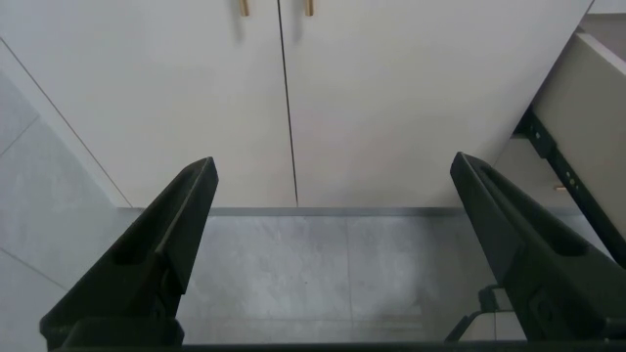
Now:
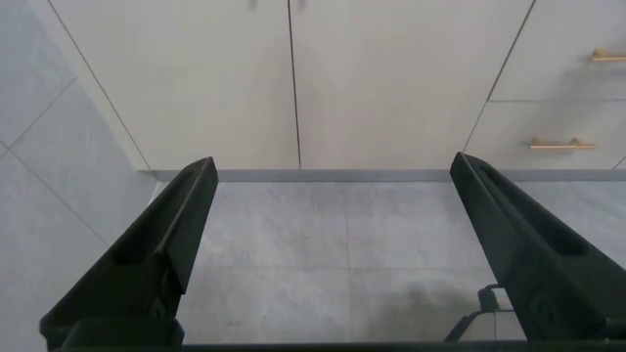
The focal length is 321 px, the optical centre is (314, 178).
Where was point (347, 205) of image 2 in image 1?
[349, 244]
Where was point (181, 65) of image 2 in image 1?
[158, 103]
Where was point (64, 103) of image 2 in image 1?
[22, 148]
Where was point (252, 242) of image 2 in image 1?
[245, 289]
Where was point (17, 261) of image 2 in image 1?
out of view
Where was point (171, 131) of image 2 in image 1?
[152, 170]
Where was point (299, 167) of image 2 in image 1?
[296, 205]
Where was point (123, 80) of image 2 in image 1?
[93, 119]
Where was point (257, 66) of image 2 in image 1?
[246, 105]
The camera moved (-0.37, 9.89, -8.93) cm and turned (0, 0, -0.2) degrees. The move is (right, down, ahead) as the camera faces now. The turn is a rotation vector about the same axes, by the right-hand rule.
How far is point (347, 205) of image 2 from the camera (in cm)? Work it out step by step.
Same point in image 1: (349, 244)
Lens distortion: small
Without the rotation = (349, 244) rotated by (0, 0, 0.2) degrees = (349, 244)
Disparity in y = 244 - 205 = 39 px
Pixels from centre = 244 - 178 = 66 px
Depth = (focal length * move down - pixels from centre * move ahead) / disparity = (321 * 9.89 - 66 * (-8.93)) / 39 = (3174.69 - (-589.38)) / 39 = 3764.07 / 39 = 96.5 cm
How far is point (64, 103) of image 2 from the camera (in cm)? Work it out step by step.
Same point in image 1: (22, 148)
Lens distortion: too large to triangulate
Depth ~ 64.4 cm
